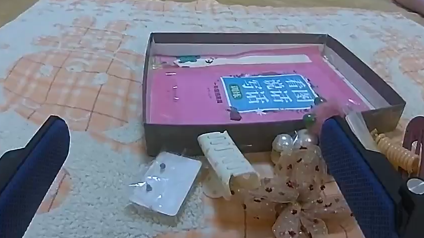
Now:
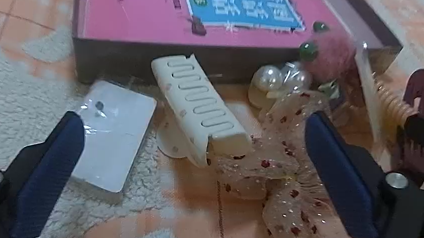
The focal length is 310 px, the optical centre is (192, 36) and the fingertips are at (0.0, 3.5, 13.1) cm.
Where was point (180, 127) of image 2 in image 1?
[216, 175]
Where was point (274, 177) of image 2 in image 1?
[279, 201]
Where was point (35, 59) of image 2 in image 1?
[115, 141]
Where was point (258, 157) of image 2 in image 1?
[265, 188]
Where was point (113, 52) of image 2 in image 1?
[171, 133]
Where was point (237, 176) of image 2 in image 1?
[252, 201]
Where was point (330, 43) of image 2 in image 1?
[325, 111]
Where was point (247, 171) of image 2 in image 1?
[258, 197]
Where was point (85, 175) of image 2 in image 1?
[151, 205]
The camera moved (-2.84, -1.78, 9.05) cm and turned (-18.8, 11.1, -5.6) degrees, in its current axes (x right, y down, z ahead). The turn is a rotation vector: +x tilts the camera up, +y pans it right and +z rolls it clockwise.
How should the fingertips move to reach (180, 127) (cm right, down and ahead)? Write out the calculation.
Match in image 1: (216, 175)
Lens distortion: too large to triangulate
Depth by eye ~ 15.3 cm
Right of the camera ~ -0.6 cm
Down from the camera ~ 4.7 cm
From the fingertips = (right, down, depth) - fingertips = (-0.6, 4.7, 15.3) - (0.0, 3.5, 13.1) = (-0.6, 1.2, 2.2) cm
If I closed now, would that point be between the fingertips? no
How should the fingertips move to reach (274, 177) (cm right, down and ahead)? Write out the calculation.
Match in image 1: (279, 201)
Lens distortion: too large to triangulate
Depth by eye ~ 13.7 cm
Right of the camera ~ 4.0 cm
Down from the camera ~ 7.0 cm
From the fingertips = (right, down, depth) - fingertips = (4.0, 7.0, 13.7) - (0.0, 3.5, 13.1) = (4.0, 3.5, 0.6) cm
If I closed now, would that point be between the fingertips? no
